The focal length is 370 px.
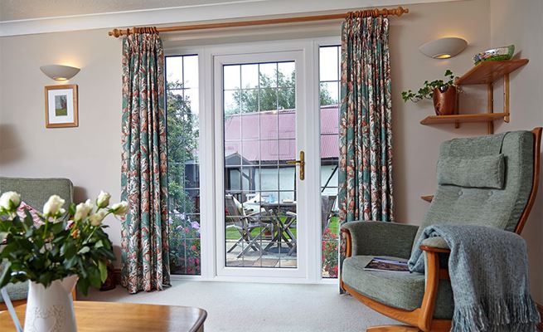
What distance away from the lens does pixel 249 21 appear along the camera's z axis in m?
2.90

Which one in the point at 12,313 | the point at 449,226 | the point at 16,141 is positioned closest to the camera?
the point at 12,313

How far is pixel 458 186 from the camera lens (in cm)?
222

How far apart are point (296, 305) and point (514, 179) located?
1578 mm

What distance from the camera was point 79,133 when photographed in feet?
10.6

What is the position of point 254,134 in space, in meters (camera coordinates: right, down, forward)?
(-0.14, -0.27, 3.16)

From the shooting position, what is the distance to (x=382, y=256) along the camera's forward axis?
2.21 metres

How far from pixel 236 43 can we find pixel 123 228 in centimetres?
181

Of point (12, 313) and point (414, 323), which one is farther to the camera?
point (414, 323)

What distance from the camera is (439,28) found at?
9.11 ft

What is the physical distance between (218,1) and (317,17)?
31.4 inches

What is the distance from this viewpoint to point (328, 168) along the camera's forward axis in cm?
306

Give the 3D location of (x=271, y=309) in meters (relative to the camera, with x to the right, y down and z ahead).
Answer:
(0.00, 0.99, 2.54)

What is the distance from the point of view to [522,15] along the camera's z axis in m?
2.30

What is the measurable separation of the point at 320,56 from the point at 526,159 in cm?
177

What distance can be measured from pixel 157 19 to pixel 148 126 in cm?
93

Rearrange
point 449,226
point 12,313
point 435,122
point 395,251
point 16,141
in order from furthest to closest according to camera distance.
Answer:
1. point 16,141
2. point 435,122
3. point 395,251
4. point 449,226
5. point 12,313

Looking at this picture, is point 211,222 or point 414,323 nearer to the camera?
point 414,323

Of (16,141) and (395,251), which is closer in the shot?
(395,251)

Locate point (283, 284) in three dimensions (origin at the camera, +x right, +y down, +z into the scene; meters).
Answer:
(0.10, 0.99, 3.07)

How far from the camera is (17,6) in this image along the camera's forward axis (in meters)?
3.00

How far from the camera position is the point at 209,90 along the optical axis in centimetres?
318

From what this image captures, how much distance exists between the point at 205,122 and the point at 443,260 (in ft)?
7.26
